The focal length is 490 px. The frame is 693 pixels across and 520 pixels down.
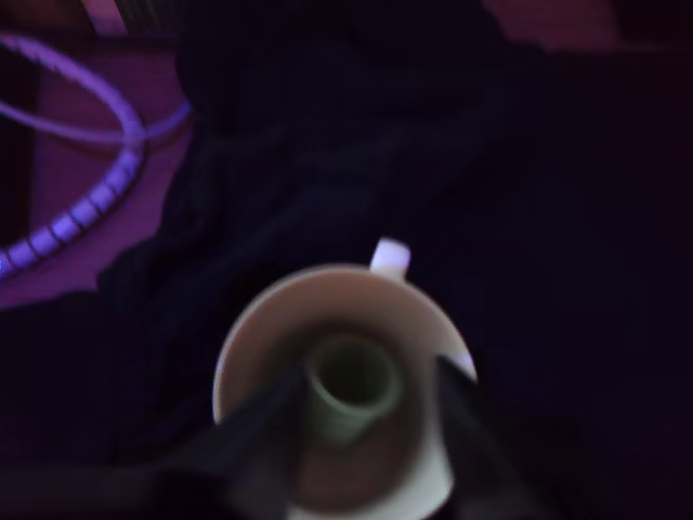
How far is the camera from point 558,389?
0.23 meters

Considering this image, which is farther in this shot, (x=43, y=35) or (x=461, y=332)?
(x=43, y=35)

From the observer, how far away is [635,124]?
286mm

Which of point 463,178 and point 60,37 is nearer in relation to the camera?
point 463,178

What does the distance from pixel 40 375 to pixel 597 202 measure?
280mm

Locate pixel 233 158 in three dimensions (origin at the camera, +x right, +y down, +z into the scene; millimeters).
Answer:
(-53, -48, 223)

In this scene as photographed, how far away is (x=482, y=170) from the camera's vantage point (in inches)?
10.19

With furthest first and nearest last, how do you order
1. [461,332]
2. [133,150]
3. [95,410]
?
1. [133,150]
2. [461,332]
3. [95,410]

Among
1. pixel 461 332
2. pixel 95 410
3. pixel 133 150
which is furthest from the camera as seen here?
pixel 133 150

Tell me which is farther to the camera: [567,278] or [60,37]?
[60,37]

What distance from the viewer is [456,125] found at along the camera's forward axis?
0.27 meters

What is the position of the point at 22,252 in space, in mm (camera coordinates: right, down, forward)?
(-162, -6, 242)

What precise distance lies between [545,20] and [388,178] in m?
0.19

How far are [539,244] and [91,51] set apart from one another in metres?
0.29

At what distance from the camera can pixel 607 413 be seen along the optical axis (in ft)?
0.74

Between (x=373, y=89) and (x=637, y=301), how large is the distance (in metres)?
0.18

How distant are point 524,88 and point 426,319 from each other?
0.18 metres

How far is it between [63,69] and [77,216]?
100 mm

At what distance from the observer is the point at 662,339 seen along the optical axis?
0.24m

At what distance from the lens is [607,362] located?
233mm

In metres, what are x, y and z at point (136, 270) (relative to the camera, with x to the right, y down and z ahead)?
(-0.084, 0.002, 0.194)

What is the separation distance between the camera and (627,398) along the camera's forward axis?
0.746 feet

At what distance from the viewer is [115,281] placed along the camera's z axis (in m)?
0.20
